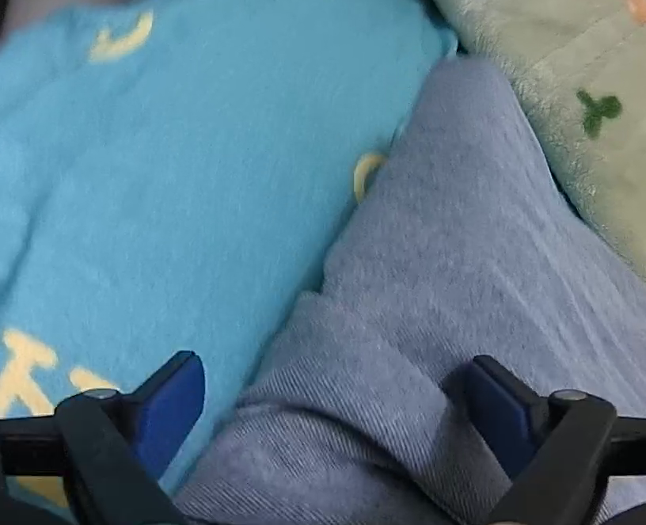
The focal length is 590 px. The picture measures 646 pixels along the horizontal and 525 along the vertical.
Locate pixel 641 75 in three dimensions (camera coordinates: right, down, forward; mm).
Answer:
(253, -145, 402)

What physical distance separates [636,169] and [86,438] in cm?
42.6

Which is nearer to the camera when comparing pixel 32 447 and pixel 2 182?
pixel 32 447

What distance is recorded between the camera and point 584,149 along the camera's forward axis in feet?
1.300

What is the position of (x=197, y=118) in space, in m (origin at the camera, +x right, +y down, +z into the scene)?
(-0.054, -0.062, 0.246)

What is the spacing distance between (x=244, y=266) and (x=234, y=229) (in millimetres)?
17

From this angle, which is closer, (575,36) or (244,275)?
(244,275)

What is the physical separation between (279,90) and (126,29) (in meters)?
0.083

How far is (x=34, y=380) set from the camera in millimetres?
155

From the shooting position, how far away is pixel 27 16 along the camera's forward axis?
577 mm

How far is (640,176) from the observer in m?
0.398

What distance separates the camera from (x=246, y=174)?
0.246 m

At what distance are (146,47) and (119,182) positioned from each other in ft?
0.270

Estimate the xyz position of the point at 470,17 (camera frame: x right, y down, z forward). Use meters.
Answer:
(0.110, -0.183, 0.405)

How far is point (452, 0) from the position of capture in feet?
1.336

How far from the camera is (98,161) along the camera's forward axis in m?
0.207

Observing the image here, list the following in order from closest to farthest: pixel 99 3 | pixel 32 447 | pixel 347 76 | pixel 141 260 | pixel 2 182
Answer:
pixel 32 447 → pixel 2 182 → pixel 141 260 → pixel 347 76 → pixel 99 3

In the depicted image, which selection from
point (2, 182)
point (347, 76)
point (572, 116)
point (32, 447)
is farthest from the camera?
point (572, 116)

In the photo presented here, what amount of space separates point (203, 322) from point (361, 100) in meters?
0.179

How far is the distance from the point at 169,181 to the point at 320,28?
177mm

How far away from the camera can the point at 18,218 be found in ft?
0.568

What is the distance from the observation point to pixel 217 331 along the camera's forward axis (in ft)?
0.657
